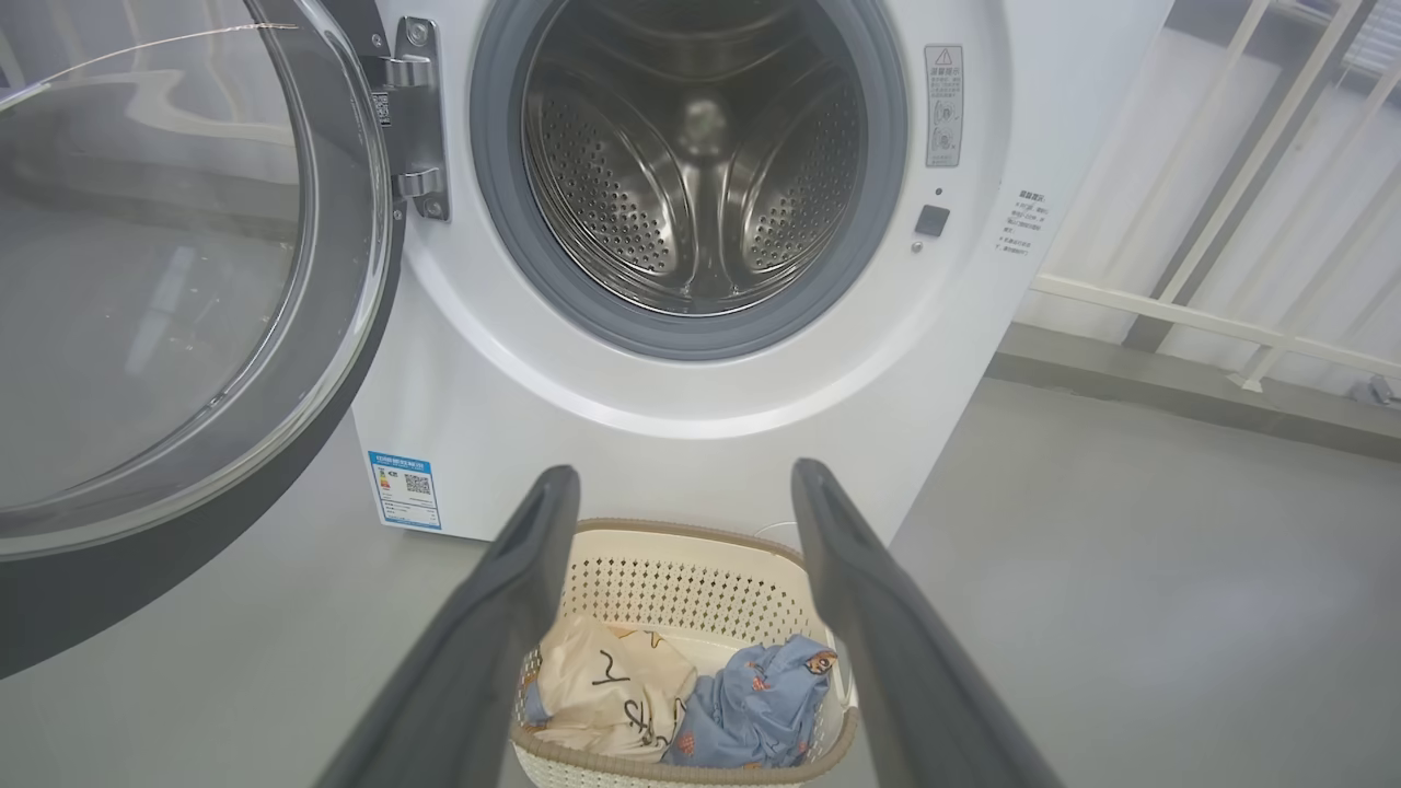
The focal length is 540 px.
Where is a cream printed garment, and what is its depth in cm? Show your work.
Location: (615, 680)
Opposite edges: (539, 671), (683, 708)
Apparent span = √((683 - 539)² + (708 - 671)²) = 149 px
True span ≈ 12.5 cm
Distance from the camera = focal length × true span / apparent span = 540 × 12.5 / 149 = 45.3 cm
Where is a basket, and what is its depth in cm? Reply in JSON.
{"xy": [697, 583], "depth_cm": 55.0}
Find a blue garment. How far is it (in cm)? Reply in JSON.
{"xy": [751, 707], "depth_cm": 42.1}
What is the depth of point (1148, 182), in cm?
113.0
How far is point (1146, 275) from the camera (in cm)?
123.1
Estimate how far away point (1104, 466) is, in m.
1.019
